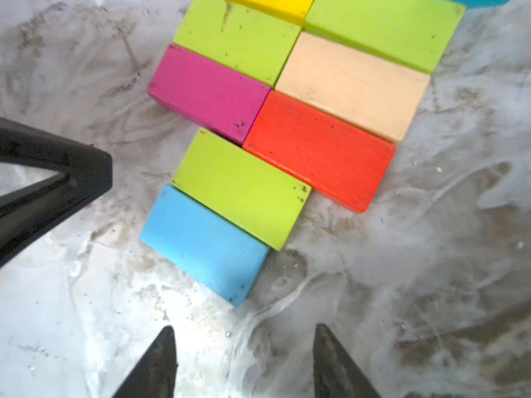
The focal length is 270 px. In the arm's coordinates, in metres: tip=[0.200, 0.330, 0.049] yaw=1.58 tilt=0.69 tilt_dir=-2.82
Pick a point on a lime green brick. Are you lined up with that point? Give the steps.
Lime green brick: at (239, 36)
Where the gripper would land if it went straight down: (264, 316)
Error right in the image ≈ -0.008 m
Error up in the image ≈ 0.124 m
Image right, in the arm's axes = (cos(yaw), sin(yaw)) = (cos(1.58), sin(1.58)) = (-0.009, 1.000)
Image up, in the arm's axes = (-sin(yaw), cos(yaw)) = (-1.000, -0.009)
Move = error right × image right + error up × image up = -0.008 × (-0.009, 1.000) + 0.124 × (-1.000, -0.009) = (-0.124, -0.009) m
New position = tip + move = (0.200, 0.330) + (-0.124, -0.009) = (0.076, 0.321) m
Length of the move = √((-0.124)² + (-0.009)²) = 0.124 m
Lined up (within 0.02 m)? 0.124 ≥ 0.02, so no
